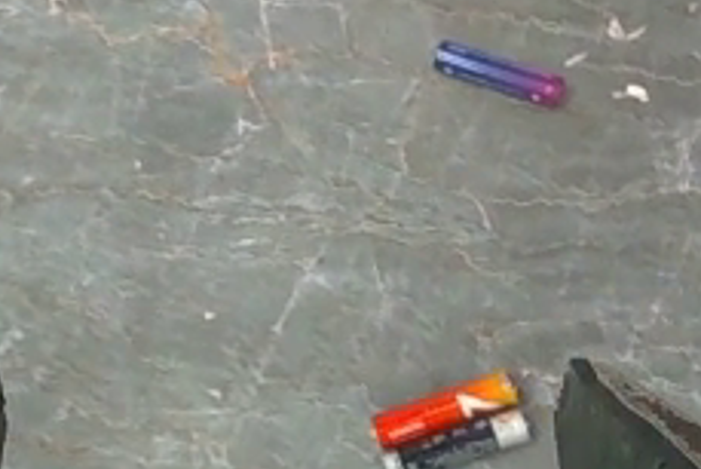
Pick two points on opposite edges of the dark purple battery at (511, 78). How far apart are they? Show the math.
Actual size ~ 4.4 cm
Edge pixels: (437, 54), (565, 96)
Size in the image = sqrt((565 - 437)**2 + (96 - 54)**2) = 135 px
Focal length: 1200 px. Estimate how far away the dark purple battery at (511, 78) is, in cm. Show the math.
Depth = focal length * actual size / size in the image = 1200 * 4.4 / 135 = 39.1 cm
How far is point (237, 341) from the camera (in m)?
0.38
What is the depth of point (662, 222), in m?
0.37
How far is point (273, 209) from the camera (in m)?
0.39
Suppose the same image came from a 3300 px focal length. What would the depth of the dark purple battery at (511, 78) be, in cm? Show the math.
Depth = focal length * actual size / size in the image = 3300 * 4.4 / 135 = 107.6 cm
